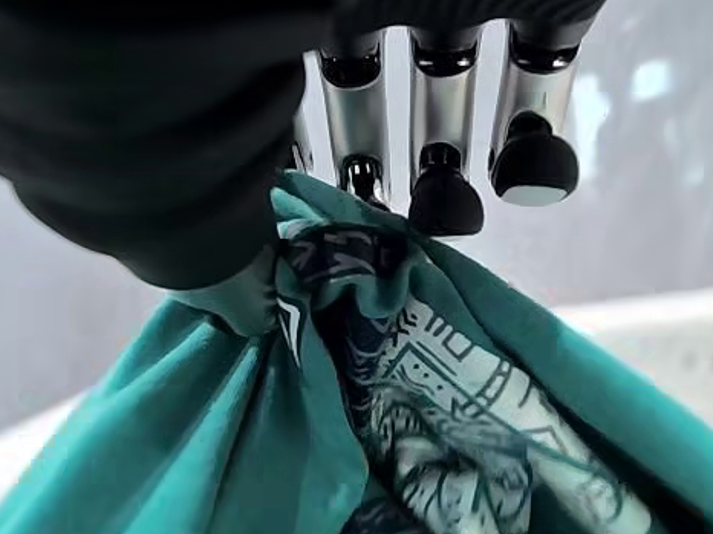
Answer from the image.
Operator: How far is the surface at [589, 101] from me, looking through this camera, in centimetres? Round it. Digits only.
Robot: 51
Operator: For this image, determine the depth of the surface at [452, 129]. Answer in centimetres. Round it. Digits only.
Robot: 14
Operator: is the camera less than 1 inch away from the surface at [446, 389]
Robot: no
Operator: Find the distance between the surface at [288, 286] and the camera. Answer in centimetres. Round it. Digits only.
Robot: 9
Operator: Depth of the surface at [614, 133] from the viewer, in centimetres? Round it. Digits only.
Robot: 51
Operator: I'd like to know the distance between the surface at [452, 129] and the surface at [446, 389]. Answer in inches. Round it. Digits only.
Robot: 4
